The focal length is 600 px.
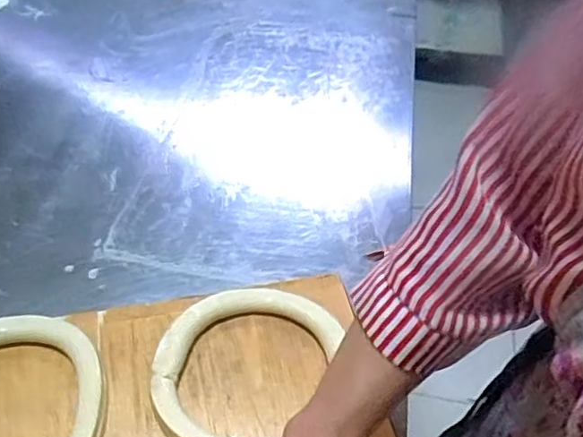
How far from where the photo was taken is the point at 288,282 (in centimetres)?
58.8

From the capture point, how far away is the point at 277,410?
49.1 centimetres

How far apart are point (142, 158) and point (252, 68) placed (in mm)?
227

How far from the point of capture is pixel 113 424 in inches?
18.84

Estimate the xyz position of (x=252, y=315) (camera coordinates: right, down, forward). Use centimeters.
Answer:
(-3.7, 9.1, 55.5)

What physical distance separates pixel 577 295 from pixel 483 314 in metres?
0.103

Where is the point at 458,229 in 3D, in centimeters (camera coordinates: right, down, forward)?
(9.4, 0.7, 35.4)

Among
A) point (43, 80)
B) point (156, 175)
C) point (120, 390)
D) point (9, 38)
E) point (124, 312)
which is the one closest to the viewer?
point (120, 390)

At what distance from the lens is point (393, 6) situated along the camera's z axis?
0.980 metres

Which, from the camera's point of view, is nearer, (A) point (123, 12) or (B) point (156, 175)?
(B) point (156, 175)

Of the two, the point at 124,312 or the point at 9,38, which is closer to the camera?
the point at 124,312

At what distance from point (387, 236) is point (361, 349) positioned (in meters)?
0.281

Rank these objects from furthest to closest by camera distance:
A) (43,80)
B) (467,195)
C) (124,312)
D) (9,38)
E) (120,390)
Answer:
(9,38), (43,80), (124,312), (120,390), (467,195)

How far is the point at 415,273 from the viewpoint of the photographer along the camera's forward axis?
36.3cm

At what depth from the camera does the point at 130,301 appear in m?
0.569

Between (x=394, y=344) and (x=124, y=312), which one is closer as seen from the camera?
(x=394, y=344)

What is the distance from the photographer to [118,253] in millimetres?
615

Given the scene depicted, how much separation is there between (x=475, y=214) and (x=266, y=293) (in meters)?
0.256

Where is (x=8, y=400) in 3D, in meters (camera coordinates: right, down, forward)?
(-0.244, 0.157, 0.486)

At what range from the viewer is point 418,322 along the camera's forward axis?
35.6 centimetres

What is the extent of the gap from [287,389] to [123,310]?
177 millimetres

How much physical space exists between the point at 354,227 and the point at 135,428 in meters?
0.305

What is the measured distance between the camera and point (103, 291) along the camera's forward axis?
0.578 meters
